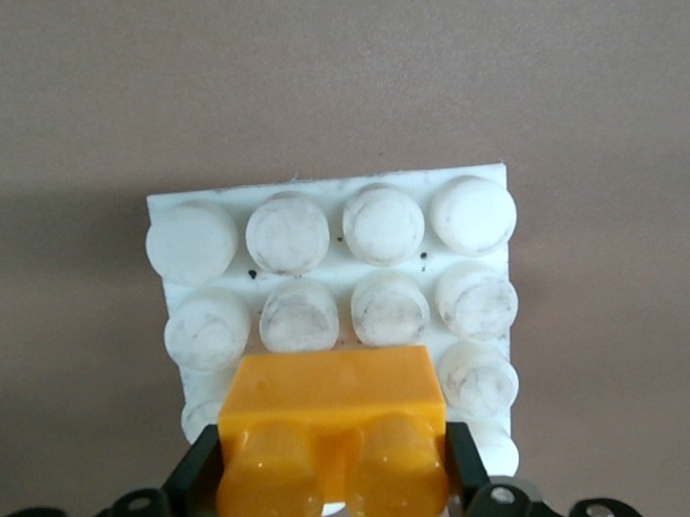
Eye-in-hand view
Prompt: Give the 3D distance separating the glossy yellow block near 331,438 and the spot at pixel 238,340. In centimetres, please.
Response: 4.8

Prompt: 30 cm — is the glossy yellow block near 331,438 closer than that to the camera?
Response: yes

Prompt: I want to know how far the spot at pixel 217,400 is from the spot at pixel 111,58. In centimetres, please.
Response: 11.7

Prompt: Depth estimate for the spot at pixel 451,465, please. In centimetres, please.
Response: 13.6

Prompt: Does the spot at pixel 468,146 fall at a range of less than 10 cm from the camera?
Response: no

